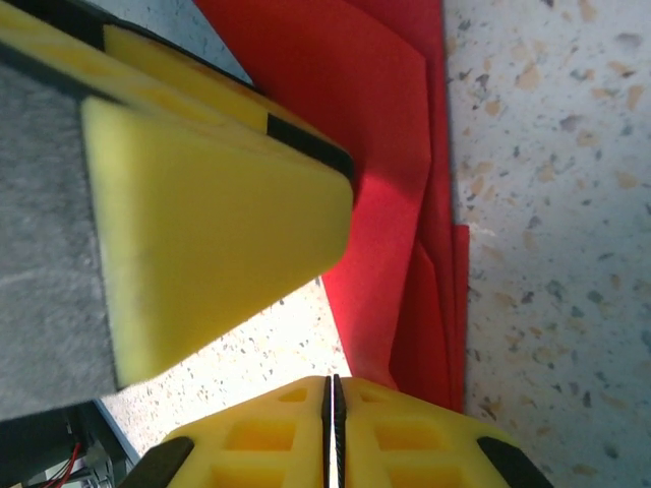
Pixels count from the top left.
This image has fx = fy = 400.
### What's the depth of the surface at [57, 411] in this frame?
approx. 13 in

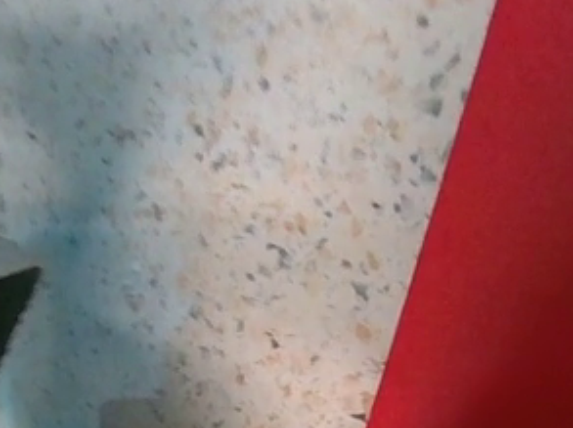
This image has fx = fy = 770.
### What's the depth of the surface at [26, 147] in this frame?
approx. 8 in

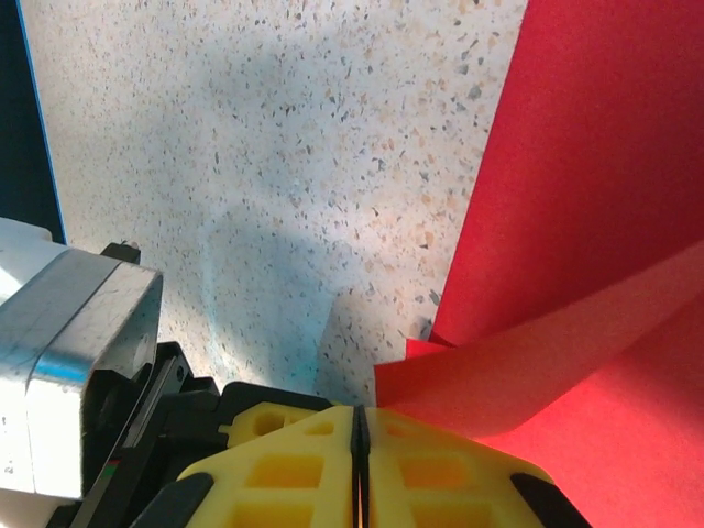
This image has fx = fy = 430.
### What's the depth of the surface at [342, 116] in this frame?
approx. 6 in

